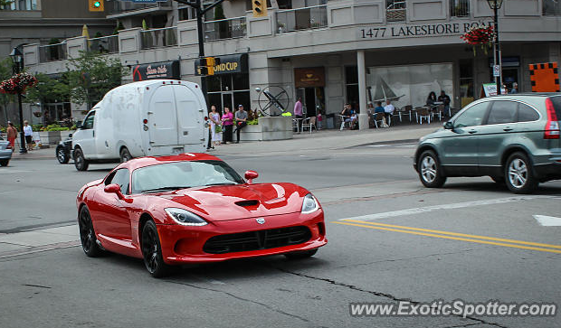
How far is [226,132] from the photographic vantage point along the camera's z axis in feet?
123

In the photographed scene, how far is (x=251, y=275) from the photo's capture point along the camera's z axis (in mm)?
8046

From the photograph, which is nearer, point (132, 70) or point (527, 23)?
point (527, 23)

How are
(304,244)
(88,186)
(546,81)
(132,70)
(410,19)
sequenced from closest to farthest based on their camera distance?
(304,244) → (88,186) → (546,81) → (410,19) → (132,70)

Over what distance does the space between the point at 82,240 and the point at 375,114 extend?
3097 centimetres

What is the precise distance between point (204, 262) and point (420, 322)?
2602 mm

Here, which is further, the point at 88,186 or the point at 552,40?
the point at 552,40

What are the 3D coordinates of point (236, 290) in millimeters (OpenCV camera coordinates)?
(-406, 1171, 7327)

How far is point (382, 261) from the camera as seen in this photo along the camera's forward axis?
836cm

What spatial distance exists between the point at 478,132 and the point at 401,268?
6.92 metres

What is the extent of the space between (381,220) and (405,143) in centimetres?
1925

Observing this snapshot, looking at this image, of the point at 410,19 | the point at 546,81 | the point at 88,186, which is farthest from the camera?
the point at 410,19

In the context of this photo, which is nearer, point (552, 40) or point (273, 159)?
point (273, 159)

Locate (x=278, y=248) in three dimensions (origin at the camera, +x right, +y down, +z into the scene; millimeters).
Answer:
(-23, 856, 7977)

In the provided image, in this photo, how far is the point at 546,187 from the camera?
1446 cm

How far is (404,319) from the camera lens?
19.6 ft

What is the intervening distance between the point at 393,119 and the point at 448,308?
37828mm

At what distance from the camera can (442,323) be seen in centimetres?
581

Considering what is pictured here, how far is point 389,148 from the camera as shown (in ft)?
91.5

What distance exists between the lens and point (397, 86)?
1764 inches

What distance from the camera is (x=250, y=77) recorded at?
45.5m

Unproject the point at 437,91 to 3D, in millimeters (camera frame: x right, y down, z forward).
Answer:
(8916, -4111, 45052)

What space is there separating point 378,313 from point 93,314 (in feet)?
7.94
